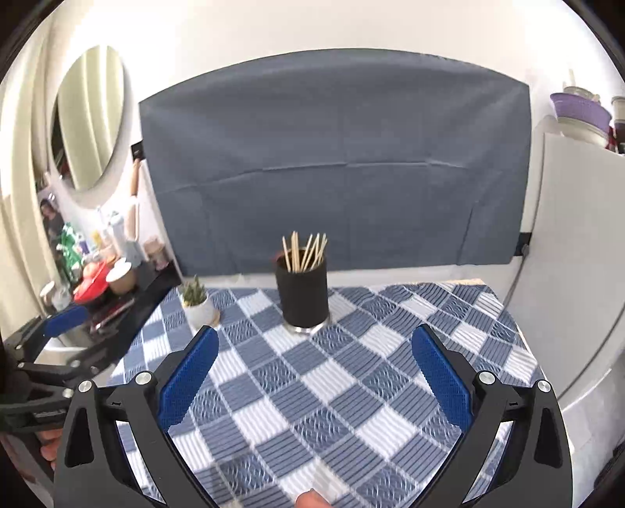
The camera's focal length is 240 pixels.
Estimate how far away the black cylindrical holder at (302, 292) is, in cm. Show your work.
Actual span ≈ 9.9 cm
Edge pixels: (278, 292), (326, 290)
Span in the image = √((326 - 278)² + (292 - 290)²) = 48 px
Depth = focal length × actual span / span in the image = 240 × 9.9 / 48 = 49.5 cm
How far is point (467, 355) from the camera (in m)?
0.399
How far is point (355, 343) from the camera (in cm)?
47.9
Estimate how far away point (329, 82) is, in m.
0.448
